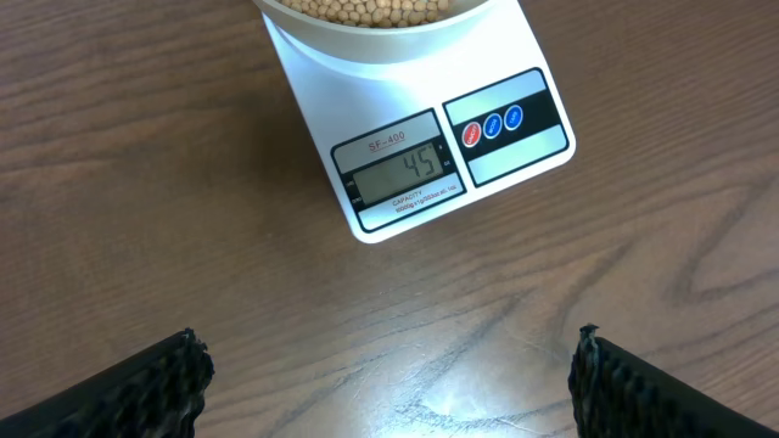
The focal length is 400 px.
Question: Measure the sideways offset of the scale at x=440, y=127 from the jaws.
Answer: right 2.9cm

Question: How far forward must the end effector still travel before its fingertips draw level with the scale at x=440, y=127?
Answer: 16.7cm

